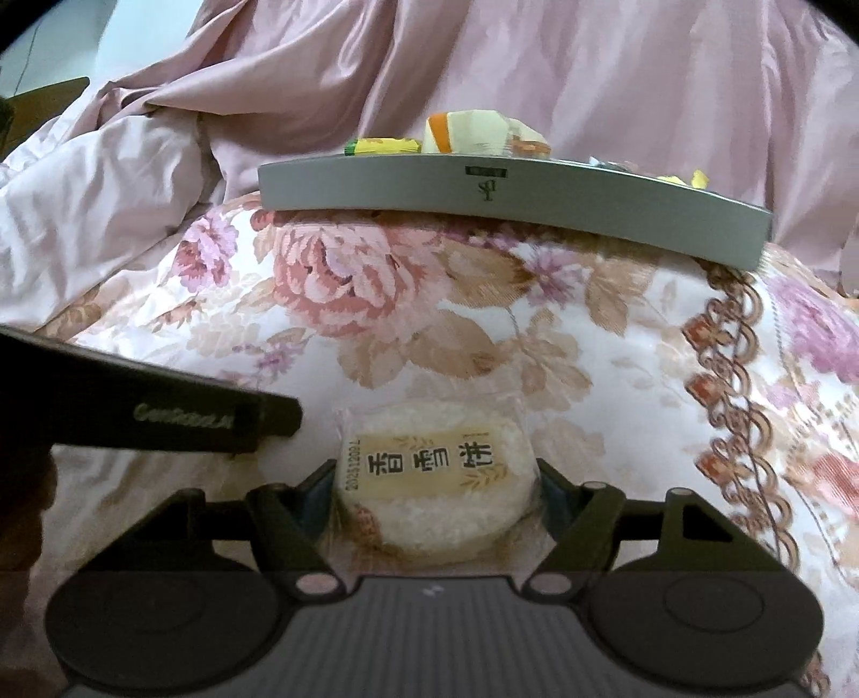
Prompt: would the grey tray near (537,194) travel farther from the camera or closer to it on its way to the yellow label?
[1] closer [2] farther
Response: 1

Prompt: With the yellow label as the fixed target, is the grey tray near (537,194) moved down or up in the image?
[1] up [2] down
Response: 2

